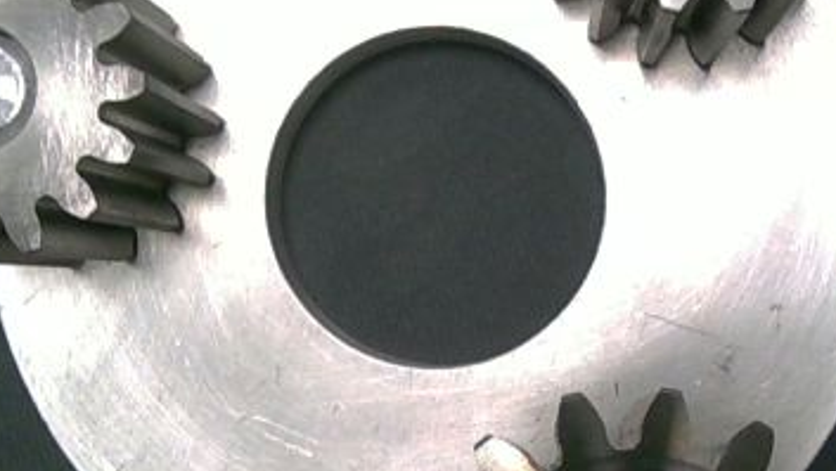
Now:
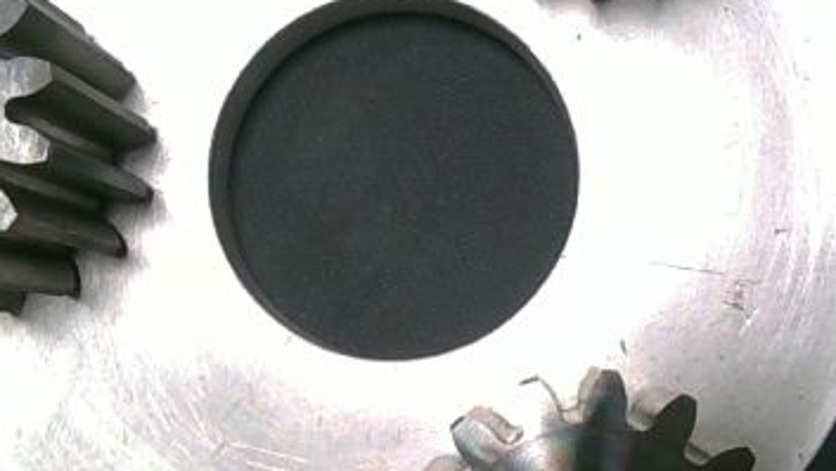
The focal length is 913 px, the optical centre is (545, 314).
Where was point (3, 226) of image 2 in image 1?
[83, 214]
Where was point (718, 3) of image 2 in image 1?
[758, 88]
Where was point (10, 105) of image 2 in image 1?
[104, 107]
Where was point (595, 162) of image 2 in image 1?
[619, 216]
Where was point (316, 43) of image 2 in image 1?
[379, 59]
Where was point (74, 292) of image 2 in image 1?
[131, 258]
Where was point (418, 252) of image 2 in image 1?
[446, 269]
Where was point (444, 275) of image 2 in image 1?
[466, 295]
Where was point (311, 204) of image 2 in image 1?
[356, 210]
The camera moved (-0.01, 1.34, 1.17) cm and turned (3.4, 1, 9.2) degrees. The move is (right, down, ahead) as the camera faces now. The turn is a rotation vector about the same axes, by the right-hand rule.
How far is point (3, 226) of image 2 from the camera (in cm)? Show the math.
Match in image 1: (83, 214)
Lens distortion: small
With the camera's turn undone = (83, 214) rotated by (-3.4, -1, -9.2) degrees = (58, 344)
Parallax in y = 344 - 226 = 118 px
Pixels from centre = 344 - 314 = 30 px
Depth = (focal length × move down - pixels from centre × move ahead) / parallax = (913 × 1.34 - 30 × 1.17) / 118 = (1223.42 - 35.1) / 118 = 1188.32 / 118 = 10.1 cm
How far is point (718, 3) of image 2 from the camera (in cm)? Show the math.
Match in image 1: (758, 88)
Lens distortion: small
With the camera's turn undone = (758, 88) rotated by (-3.4, -1, -9.2) degrees = (705, 116)
Parallax in y = 116 - 3 = 113 px
Pixels from centre = 116 - 314 = -198 px
Depth = (focal length × move down - pixels from centre × move ahead) / parallax = (913 × 1.34 - (-198) × 1.17) / 113 = (1223.42 - (-231.66)) / 113 = 1455.08 / 113 = 12.9 cm
